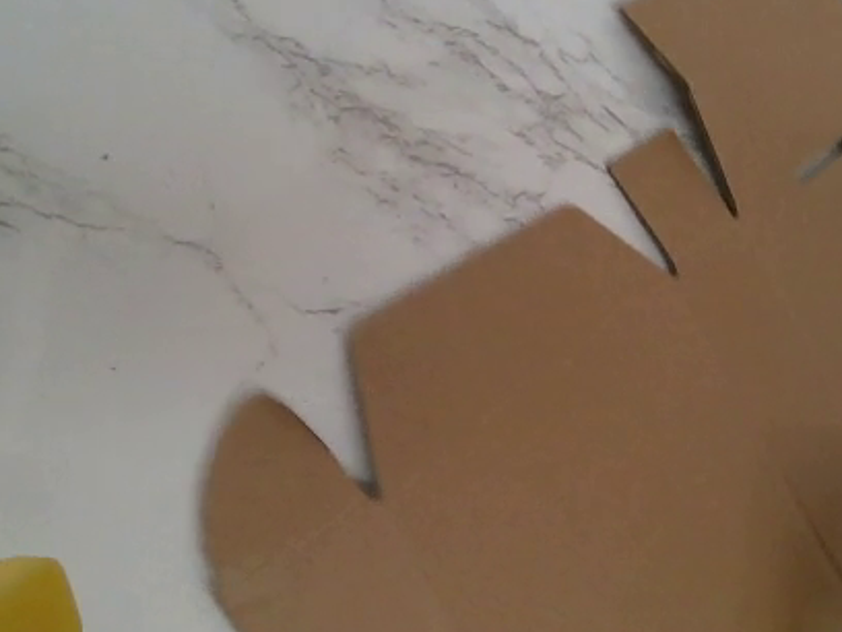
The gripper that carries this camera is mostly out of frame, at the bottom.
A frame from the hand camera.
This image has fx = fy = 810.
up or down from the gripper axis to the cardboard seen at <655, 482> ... down
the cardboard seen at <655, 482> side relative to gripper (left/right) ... right
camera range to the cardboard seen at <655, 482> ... 30.2 cm
